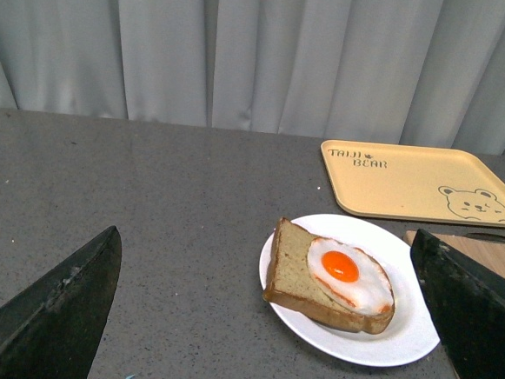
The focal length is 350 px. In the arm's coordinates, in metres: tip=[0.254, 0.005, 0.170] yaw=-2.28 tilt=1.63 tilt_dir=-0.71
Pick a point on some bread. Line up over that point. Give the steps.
Bread: at (293, 289)
Spot straight below the gripper: below the image
Error right in the image ~ 0.059 m
Error up in the image ~ 0.176 m
Image right, in the arm's axes = (cos(yaw), sin(yaw)) = (cos(-2.28), sin(-2.28)) = (-0.651, -0.759)
Image up, in the arm's axes = (-sin(yaw), cos(yaw)) = (0.759, -0.651)
Move = error right * image right + error up * image up = 0.059 * (-0.651, -0.759) + 0.176 * (0.759, -0.651) = (0.095, -0.159) m
Goal = tip + move = (0.254, 0.005) + (0.095, -0.159) = (0.349, -0.154) m
Length of the move = sqrt(0.095**2 + (-0.159)**2) = 0.185 m
Lined up already (within 0.02 m)? 0.185 >= 0.02, so no
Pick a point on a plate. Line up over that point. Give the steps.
Plate: at (399, 349)
Spot straight below the gripper: below the image
Error right in the image ~ 0.160 m
Error up in the image ~ 0.137 m
Image right, in the arm's axes = (cos(yaw), sin(yaw)) = (cos(-2.28), sin(-2.28)) = (-0.651, -0.759)
Image up, in the arm's axes = (-sin(yaw), cos(yaw)) = (0.759, -0.651)
Move = error right * image right + error up * image up = 0.160 * (-0.651, -0.759) + 0.137 * (0.759, -0.651) = (0.000, -0.211) m
Goal = tip + move = (0.254, 0.005) + (0.000, -0.211) = (0.254, -0.206) m
Length of the move = sqrt(0.000**2 + (-0.211)**2) = 0.211 m
Lined up already (within 0.02 m)? 0.211 >= 0.02, so no
